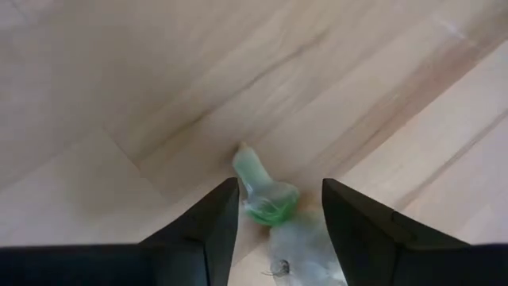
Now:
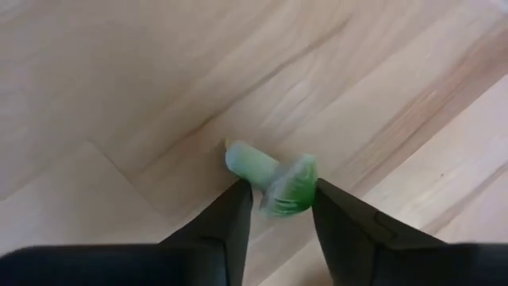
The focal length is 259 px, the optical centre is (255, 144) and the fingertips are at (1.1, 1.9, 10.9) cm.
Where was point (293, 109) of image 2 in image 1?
[277, 107]
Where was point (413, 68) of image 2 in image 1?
[378, 75]
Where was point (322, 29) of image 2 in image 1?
[303, 40]
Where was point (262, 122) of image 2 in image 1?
[251, 118]
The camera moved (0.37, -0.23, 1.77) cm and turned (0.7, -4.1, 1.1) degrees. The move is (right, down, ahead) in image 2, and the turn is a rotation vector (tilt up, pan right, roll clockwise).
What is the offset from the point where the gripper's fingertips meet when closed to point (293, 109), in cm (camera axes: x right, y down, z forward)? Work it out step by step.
Same point in image 1: (277, 107)
Lens distortion: small
With the camera's turn undone = (277, 107) rotated by (-0.7, 4.1, -1.1) degrees = (295, 109)
Parallax in x = 295 - 293 = 2 px, too small to triangulate
Depth ~ 10.7 cm
Right of the camera = (x - centre x) * depth / focal length = (293 - 255) * 10.7 / 259 = 1.6 cm
Down from the camera = (y - centre y) * depth / focal length = (109 - 144) * 10.7 / 259 = -1.4 cm
From the fingertips = (right, down, depth) - fingertips = (1.6, -1.4, 10.7) - (1.1, 1.9, 10.9) = (0.5, -3.3, -0.2) cm
If I closed now, would that point be between the fingertips? no
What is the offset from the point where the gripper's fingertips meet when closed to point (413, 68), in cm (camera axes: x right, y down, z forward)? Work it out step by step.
Same point in image 1: (378, 75)
Lens distortion: small, but there's too little parallax to triangulate reliably
Depth ~ 11.8 cm
Right of the camera = (x - centre x) * depth / focal length = (413 - 255) * 11.8 / 259 = 7.2 cm
Down from the camera = (y - centre y) * depth / focal length = (68 - 144) * 11.8 / 259 = -3.5 cm
From the fingertips = (right, down, depth) - fingertips = (7.2, -3.5, 11.8) - (1.1, 1.9, 10.9) = (6.1, -5.4, 0.9) cm
If I closed now, would that point be between the fingertips? no
